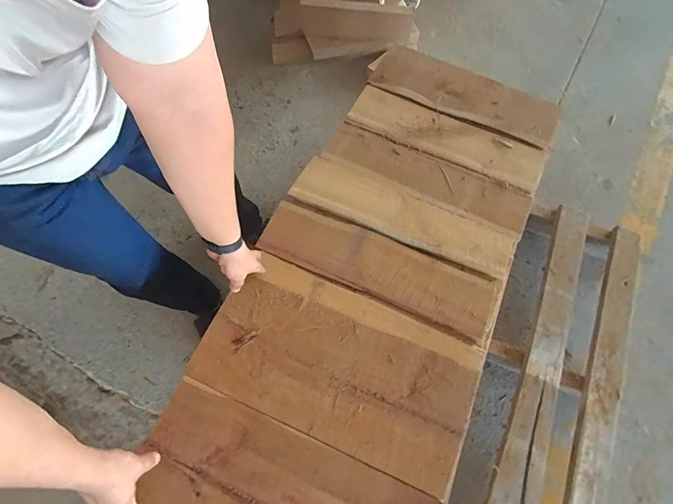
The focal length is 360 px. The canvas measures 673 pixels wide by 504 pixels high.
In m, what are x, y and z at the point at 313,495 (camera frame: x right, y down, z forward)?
(-0.037, 0.399, 0.592)

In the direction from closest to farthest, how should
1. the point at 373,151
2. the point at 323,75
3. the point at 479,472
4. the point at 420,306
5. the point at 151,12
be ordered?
the point at 151,12, the point at 420,306, the point at 373,151, the point at 479,472, the point at 323,75

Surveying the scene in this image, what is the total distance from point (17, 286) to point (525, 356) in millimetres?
1629

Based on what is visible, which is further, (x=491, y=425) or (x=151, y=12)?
(x=491, y=425)

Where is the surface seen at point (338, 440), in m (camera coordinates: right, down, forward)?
(0.004, 0.326, 0.624)

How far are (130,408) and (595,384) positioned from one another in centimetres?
131.4

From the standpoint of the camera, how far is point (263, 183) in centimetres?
137.8

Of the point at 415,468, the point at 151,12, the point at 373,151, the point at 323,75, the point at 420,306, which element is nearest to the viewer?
the point at 151,12

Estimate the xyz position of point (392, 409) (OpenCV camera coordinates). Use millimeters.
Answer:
(100, 280, 644)

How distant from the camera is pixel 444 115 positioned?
3.187 ft

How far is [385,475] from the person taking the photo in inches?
23.95

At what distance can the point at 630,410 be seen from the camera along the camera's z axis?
42.56 inches

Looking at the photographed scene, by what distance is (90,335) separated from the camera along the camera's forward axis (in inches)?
45.11

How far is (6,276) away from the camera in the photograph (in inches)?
48.70

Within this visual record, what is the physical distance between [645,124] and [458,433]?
1571 millimetres

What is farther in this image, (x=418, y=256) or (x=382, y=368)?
(x=418, y=256)

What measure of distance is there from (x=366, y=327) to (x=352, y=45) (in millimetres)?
1367

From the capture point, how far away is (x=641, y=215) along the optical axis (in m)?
1.417

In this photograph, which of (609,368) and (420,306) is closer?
(420,306)

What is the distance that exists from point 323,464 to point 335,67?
1.524 m

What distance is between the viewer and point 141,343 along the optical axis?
1121 mm

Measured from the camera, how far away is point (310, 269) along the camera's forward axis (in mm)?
761

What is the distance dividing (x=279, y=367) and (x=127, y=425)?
681mm
